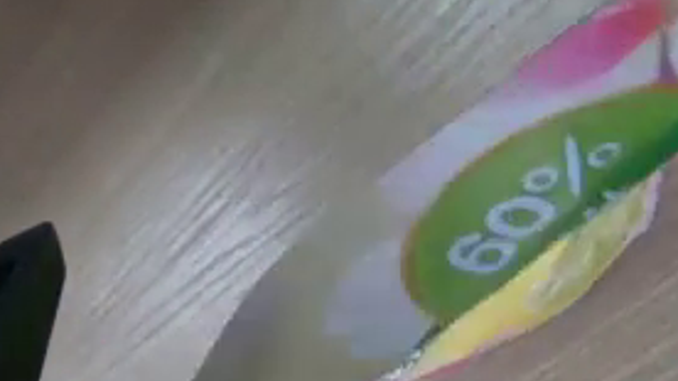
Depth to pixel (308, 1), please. Approximately 29.9 centimeters.
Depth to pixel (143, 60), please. Approximately 32.5 centimeters.
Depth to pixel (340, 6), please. Approximately 29.5 centimeters.
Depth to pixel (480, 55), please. Approximately 27.8 centimeters.
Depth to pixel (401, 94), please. Approximately 28.8 centimeters.
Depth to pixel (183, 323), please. Approximately 32.4 centimeters.
